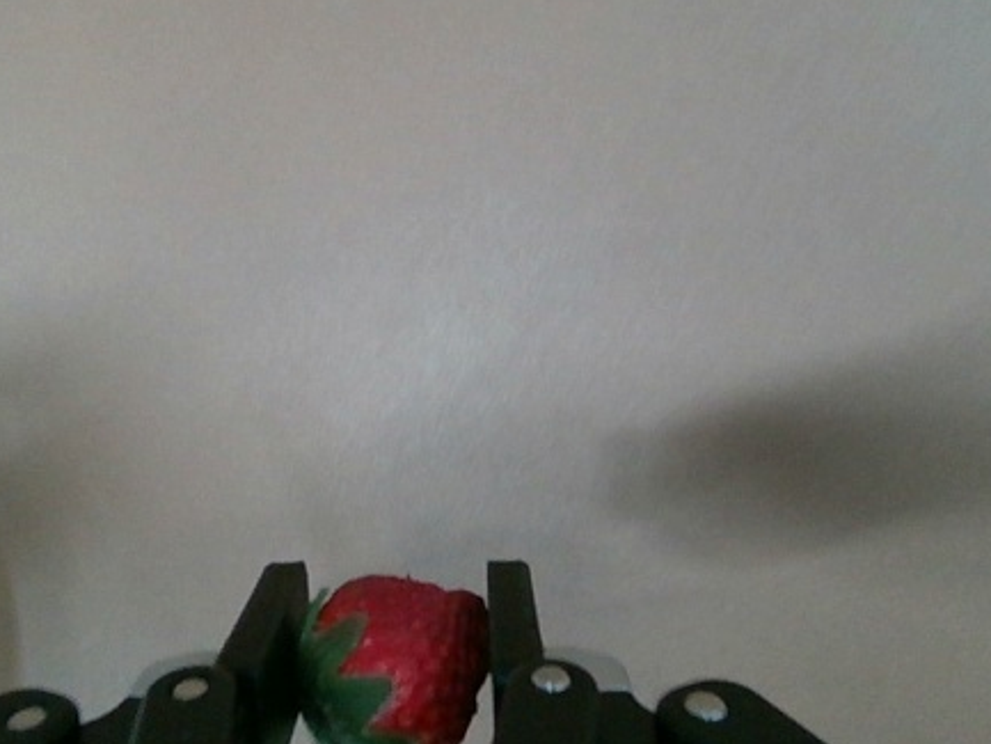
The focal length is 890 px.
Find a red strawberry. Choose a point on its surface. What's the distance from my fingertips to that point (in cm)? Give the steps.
Where the fingertips would meet: pixel (396, 607), depth ≈ 16.4 cm
Red strawberry: pixel (394, 648), depth ≈ 13.2 cm
Ahead = object depth - fingertip depth = 13.2 - 16.4 = -3.2 cm
Right of the fingertips ≈ 0.2 cm
Down from the fingertips ≈ -0.5 cm
Straight-line distance = √(ahead² + right² + down²) = √((-3.2)² + 0.2² + (-0.5)²) = 3.2 cm
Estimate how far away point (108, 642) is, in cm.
30.8
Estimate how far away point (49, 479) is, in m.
0.318
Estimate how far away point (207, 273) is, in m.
0.275
